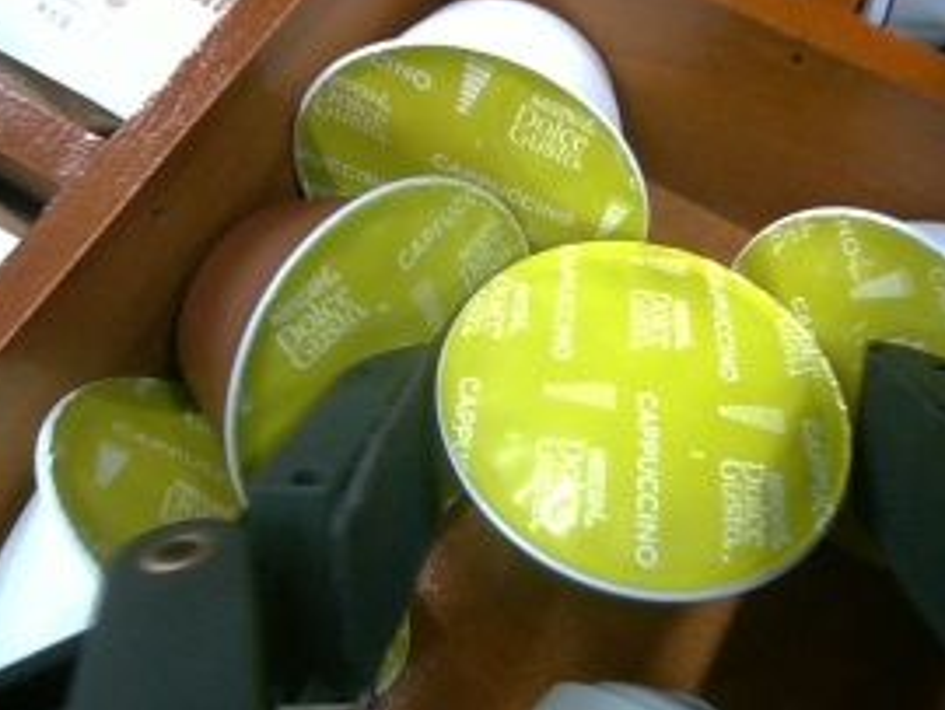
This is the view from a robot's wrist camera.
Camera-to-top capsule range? 8.5 cm.
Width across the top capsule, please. 4.8 cm.
